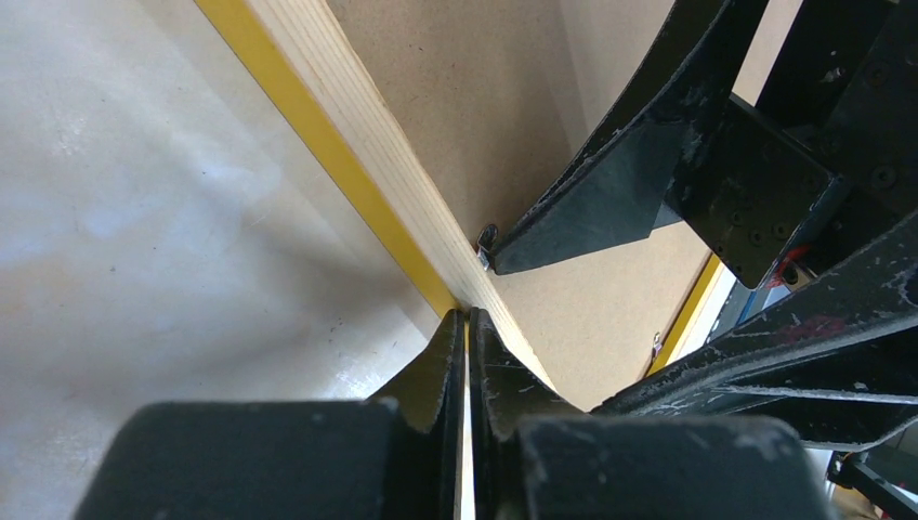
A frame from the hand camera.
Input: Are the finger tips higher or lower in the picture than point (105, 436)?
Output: higher
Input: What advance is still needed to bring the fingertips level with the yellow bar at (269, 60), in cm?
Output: 1.4 cm
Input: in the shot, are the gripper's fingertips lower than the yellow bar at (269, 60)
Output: yes
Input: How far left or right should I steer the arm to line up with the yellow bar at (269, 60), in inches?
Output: left by 1.6 in
